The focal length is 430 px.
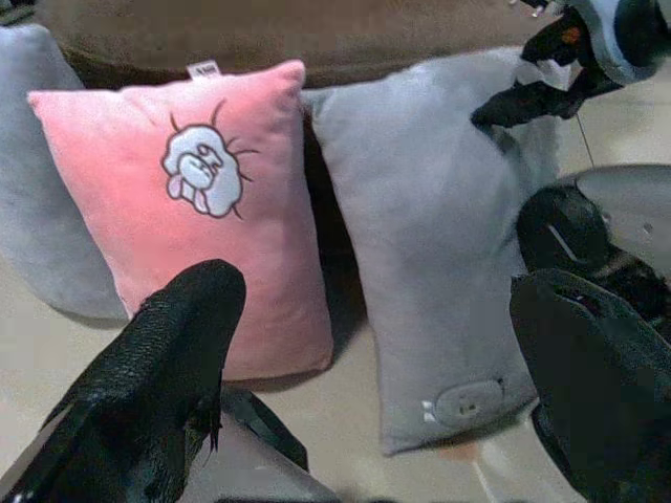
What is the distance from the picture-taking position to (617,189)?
12.92 inches

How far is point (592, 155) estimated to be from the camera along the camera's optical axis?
2.896 ft

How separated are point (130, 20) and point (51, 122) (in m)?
0.14

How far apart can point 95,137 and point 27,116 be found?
0.425 feet

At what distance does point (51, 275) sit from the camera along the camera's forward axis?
0.57 meters

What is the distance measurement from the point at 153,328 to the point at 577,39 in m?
0.34

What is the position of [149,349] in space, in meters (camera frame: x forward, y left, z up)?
(0.064, 0.029, -0.015)

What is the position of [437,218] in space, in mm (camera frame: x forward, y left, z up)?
(398, -91, 30)

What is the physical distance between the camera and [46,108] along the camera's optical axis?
0.42 meters

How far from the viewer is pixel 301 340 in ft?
1.73

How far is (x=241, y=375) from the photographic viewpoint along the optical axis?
545mm

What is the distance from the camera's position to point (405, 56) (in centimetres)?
41.8

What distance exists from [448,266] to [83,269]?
0.48 m

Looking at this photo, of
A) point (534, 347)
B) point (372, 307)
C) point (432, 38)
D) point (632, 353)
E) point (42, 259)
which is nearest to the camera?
point (632, 353)

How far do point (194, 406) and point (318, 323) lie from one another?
1.529 feet

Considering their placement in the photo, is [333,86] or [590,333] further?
[333,86]

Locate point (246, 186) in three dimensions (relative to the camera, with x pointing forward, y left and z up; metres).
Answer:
(0.401, 0.088, 0.061)

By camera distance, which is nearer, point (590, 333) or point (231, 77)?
point (590, 333)

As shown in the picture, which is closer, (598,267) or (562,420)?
(562,420)

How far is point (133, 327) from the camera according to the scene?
68 millimetres

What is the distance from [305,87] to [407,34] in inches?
4.40

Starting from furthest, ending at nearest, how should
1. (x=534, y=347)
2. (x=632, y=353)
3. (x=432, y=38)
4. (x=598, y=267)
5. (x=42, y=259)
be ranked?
(x=42, y=259)
(x=432, y=38)
(x=598, y=267)
(x=534, y=347)
(x=632, y=353)

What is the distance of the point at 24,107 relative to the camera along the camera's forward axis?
459mm
